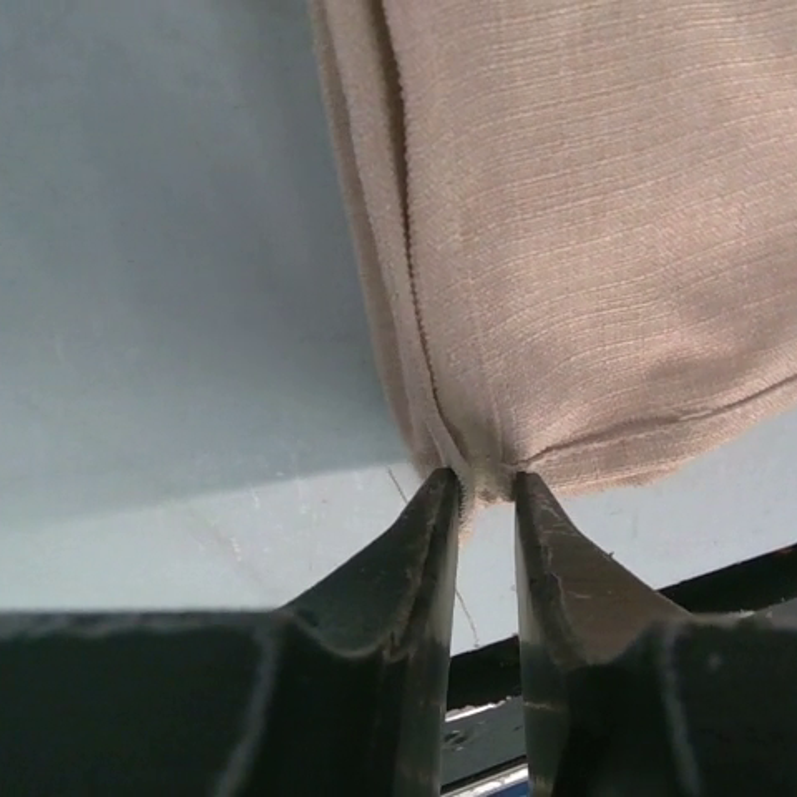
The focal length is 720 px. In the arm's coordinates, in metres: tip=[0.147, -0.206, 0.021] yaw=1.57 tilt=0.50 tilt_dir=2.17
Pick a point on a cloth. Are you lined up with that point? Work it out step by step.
Cloth: at (714, 206)
Going straight down, the gripper lands at: (482, 475)
Gap right in the picture ≈ 0.055 m
Gap up in the picture ≈ 0.049 m
Picture right, in the arm's axes = (cos(yaw), sin(yaw)) = (cos(1.57), sin(1.57)) = (0.001, 1.000)
Picture up, in the arm's axes = (-sin(yaw), cos(yaw)) = (-1.000, 0.001)
Move = gap right × picture right + gap up × picture up = 0.055 × (0.001, 1.000) + 0.049 × (-1.000, 0.001) = (-0.049, 0.055) m
Goal = tip + move = (0.147, -0.206) + (-0.049, 0.055) = (0.098, -0.151) m
Distance to move = √((-0.049)² + 0.055²) = 0.074 m
Lined up (within 0.02 m)? 0.074 ≥ 0.02, so no
